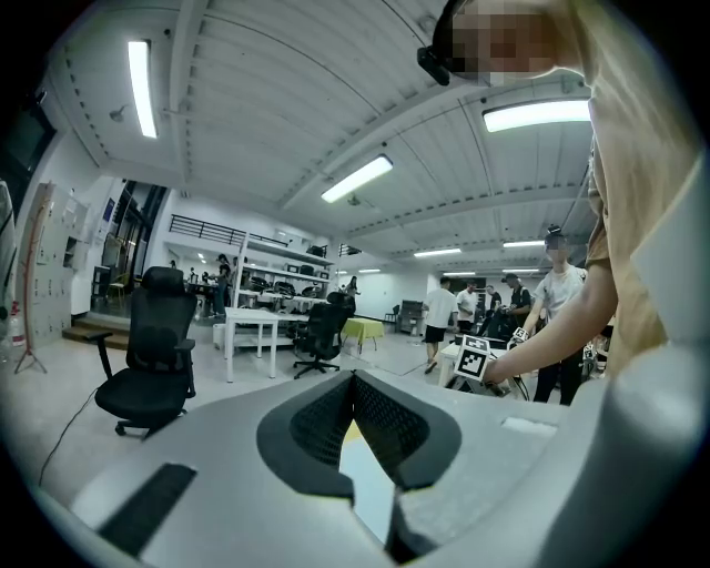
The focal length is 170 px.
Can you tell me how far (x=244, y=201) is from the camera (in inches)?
116.37

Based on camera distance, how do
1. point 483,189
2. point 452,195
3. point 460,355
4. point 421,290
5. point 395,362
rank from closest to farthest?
point 460,355 → point 483,189 → point 452,195 → point 395,362 → point 421,290

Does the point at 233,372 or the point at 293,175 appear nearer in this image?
the point at 233,372

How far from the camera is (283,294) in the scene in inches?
116.69

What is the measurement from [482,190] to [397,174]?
4.684 ft

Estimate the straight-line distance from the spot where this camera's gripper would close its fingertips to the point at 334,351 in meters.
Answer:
2.157

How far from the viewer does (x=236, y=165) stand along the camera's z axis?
2107mm

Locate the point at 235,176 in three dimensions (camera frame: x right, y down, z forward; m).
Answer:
(-2.176, -1.965, 2.379)

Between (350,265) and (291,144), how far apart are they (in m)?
4.725

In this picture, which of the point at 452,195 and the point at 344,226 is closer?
the point at 452,195

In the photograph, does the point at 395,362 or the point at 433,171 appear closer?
the point at 433,171

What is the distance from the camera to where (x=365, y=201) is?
2.994 meters

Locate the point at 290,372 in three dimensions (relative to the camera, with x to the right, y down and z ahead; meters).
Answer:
(-0.916, 1.273, 2.142)

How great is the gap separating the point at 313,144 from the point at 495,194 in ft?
9.692

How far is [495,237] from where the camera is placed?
3522mm

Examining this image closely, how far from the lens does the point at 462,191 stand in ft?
7.500

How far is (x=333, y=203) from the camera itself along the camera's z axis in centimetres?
324.9

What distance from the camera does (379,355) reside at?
11.492ft

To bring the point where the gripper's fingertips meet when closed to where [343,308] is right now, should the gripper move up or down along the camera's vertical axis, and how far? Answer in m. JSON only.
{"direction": "down", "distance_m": 0.270}

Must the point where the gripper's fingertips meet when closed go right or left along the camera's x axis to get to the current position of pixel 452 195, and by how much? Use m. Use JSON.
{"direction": "right", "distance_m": 1.690}

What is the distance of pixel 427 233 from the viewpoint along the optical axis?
13.355ft

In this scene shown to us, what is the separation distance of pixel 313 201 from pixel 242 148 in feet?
5.480

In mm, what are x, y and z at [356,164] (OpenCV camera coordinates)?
(37, -1732, 2128)

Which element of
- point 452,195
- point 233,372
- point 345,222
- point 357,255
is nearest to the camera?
point 233,372

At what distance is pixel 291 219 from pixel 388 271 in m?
3.794

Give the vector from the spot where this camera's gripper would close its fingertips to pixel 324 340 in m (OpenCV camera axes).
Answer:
(-0.378, 0.655, 1.899)

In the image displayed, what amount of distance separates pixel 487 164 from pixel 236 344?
15.506ft
